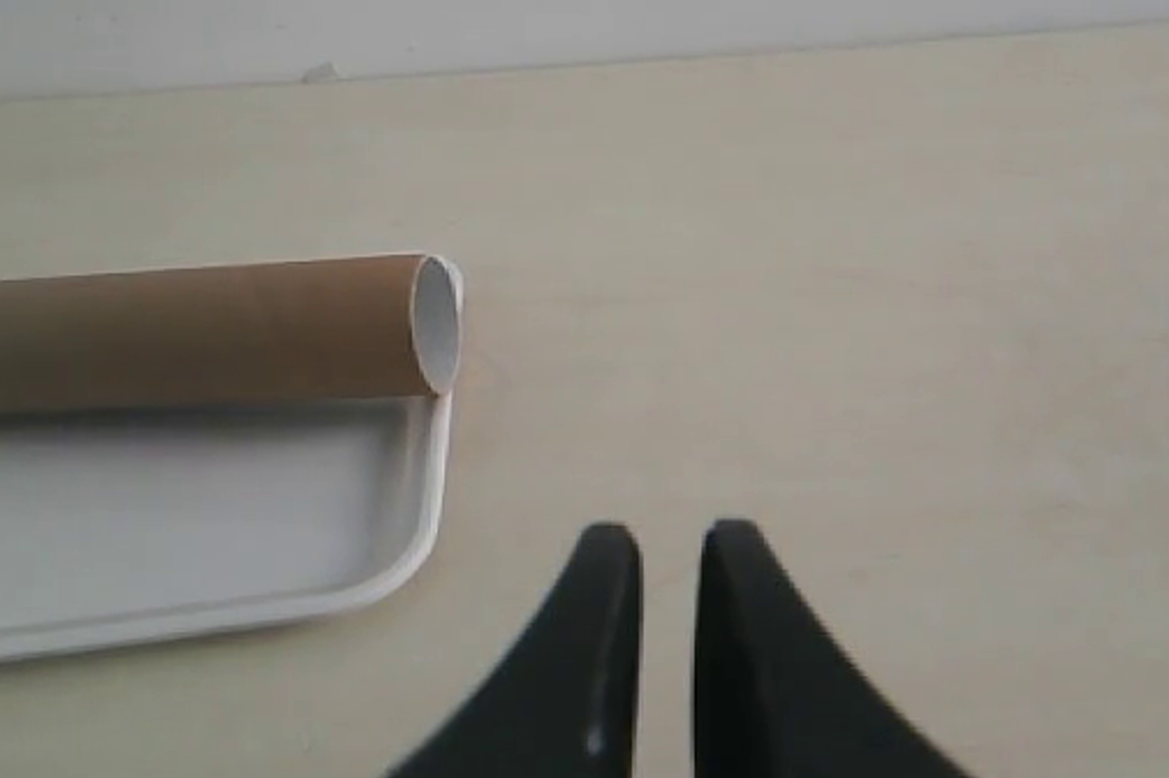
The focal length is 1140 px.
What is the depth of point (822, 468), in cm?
36.0
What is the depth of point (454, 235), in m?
0.503
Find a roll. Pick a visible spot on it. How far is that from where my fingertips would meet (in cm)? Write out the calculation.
Where the fingertips would meet: pixel (674, 601), depth ≈ 12.0 cm
Roll: pixel (269, 334), depth ≈ 37.0 cm
Forward = object depth - fingertip depth = 37.0 - 12.0 = 25.0 cm
Right of the fingertips ≈ -13.2 cm
Down from the fingertips ≈ -2.0 cm
Distance = √(forward² + right² + down²) = √(25.0² + (-13.2)² + (-2.0)²) = 28.3 cm
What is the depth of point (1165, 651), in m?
0.295
